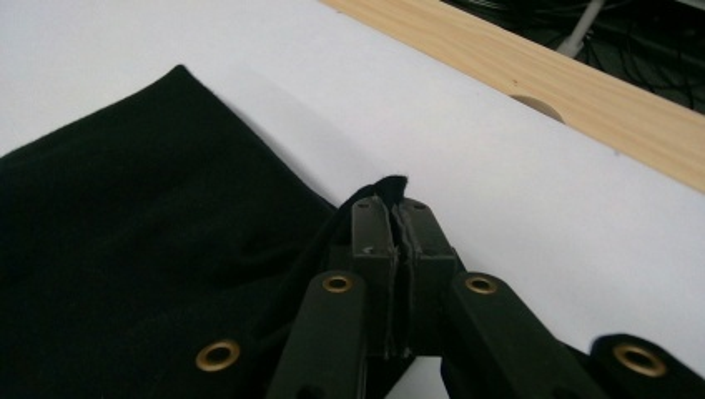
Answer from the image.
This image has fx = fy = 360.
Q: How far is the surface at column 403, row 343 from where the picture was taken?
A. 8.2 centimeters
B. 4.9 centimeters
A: A.
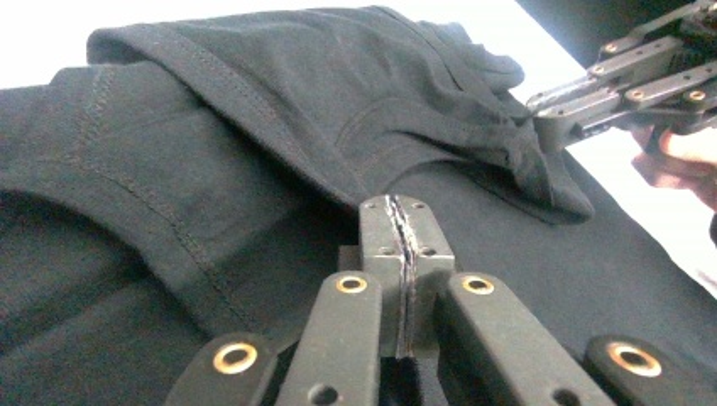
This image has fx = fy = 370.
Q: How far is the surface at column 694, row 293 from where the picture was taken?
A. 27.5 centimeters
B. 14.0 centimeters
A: A.
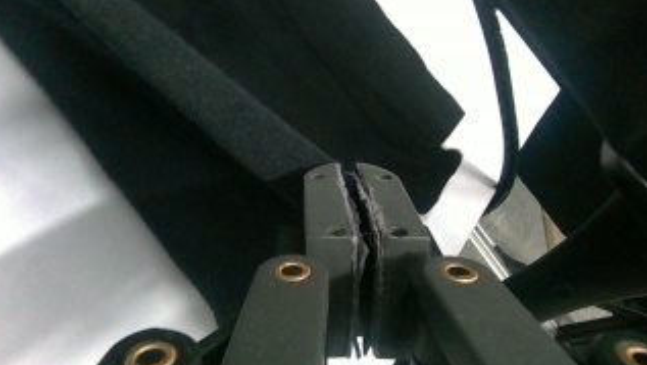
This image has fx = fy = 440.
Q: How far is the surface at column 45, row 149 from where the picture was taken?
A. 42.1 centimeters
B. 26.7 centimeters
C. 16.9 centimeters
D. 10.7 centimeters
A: C.
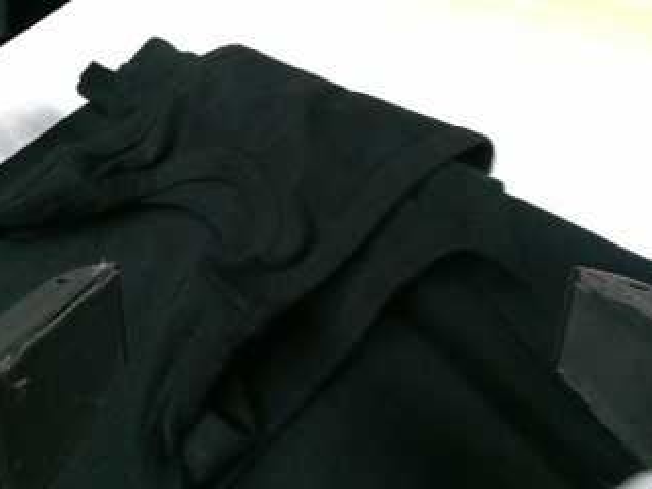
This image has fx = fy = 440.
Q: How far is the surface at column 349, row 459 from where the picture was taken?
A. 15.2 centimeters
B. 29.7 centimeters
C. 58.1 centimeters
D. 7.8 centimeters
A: A.
